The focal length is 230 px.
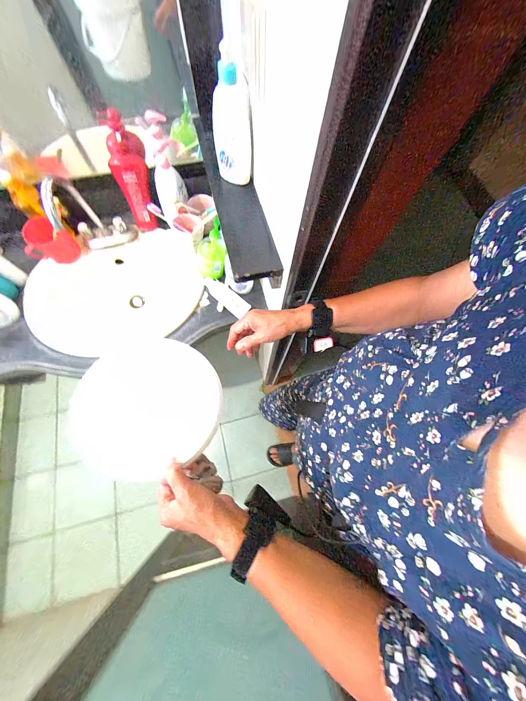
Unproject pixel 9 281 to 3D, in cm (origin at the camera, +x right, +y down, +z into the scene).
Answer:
(-74.5, -20.4, 68.9)

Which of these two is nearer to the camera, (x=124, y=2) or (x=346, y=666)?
(x=346, y=666)

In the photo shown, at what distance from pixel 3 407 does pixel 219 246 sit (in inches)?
59.40

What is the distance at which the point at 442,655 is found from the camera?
0.162m

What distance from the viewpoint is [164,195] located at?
696 mm

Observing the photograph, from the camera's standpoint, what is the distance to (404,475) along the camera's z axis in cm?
19.6

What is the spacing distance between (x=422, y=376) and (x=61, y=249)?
987 mm

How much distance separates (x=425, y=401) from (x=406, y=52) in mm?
271

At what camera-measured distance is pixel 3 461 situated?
1254mm

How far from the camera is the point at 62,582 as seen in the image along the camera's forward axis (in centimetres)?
114.8

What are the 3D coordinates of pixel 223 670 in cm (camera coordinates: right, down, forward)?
(-7.0, 56.8, 41.6)

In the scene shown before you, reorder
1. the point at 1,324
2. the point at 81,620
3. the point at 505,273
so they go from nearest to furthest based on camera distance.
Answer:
1. the point at 505,273
2. the point at 1,324
3. the point at 81,620

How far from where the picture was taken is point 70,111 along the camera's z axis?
1216mm

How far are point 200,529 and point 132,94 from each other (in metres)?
1.651

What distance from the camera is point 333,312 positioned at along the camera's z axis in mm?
409

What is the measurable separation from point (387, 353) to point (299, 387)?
399 millimetres

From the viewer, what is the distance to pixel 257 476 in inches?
49.34

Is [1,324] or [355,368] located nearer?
[355,368]

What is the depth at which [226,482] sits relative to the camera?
124.8cm

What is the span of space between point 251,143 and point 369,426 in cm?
56.3

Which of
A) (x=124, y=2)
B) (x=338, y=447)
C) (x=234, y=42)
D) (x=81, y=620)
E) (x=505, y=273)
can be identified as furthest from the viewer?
(x=81, y=620)

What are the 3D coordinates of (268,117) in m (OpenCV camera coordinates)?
(0.010, -0.400, 0.401)
